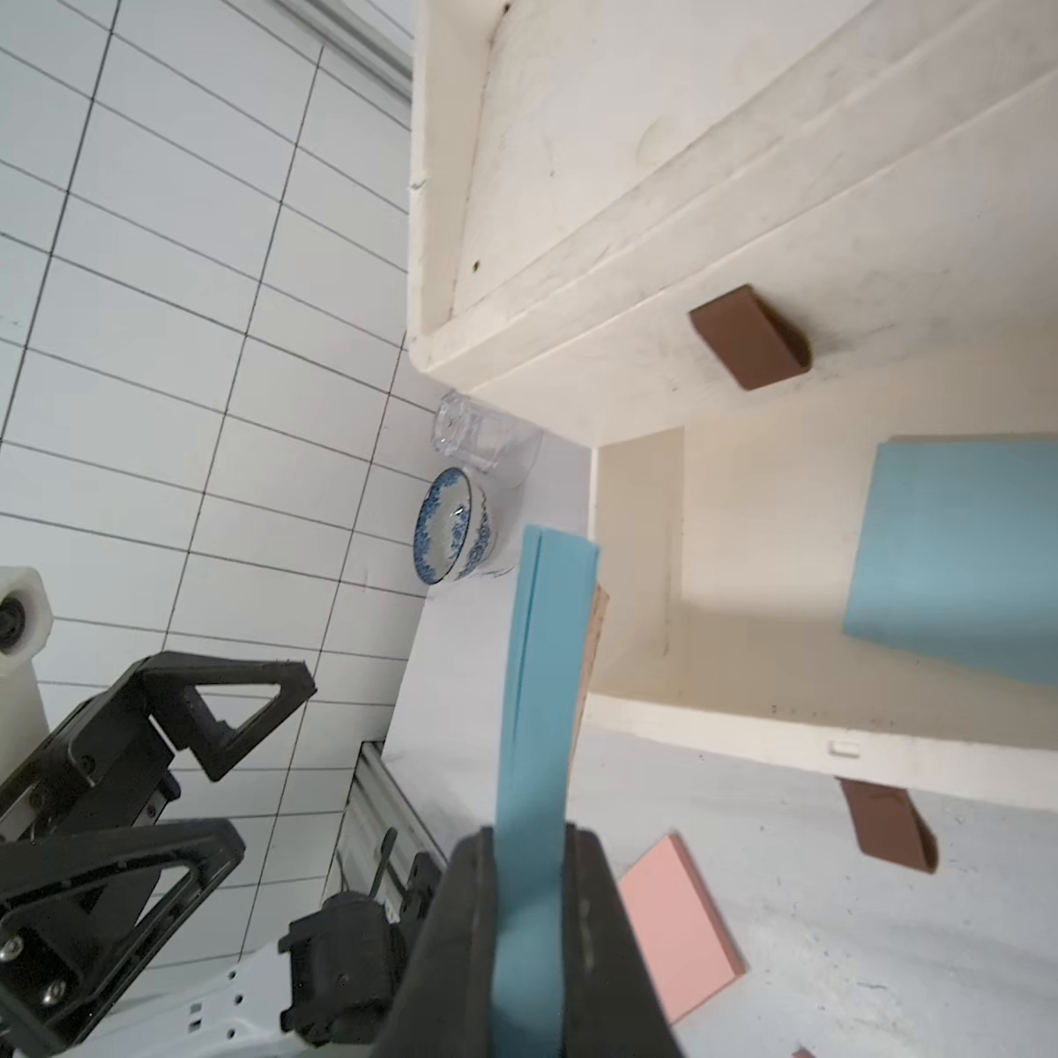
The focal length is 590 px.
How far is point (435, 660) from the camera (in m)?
0.69
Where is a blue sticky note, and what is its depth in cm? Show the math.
Location: (982, 585)
Opposite edges: (967, 665), (1010, 440)
Size in pixels = sqrt((1010 - 967)^2 + (665 - 440)^2) = 229 px
Physical size: about 7.7 cm
Depth = focal length * physical size / size in pixels = 590 * 7.7 / 229 = 19.8 cm
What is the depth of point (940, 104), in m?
0.12
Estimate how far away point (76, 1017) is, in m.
0.18
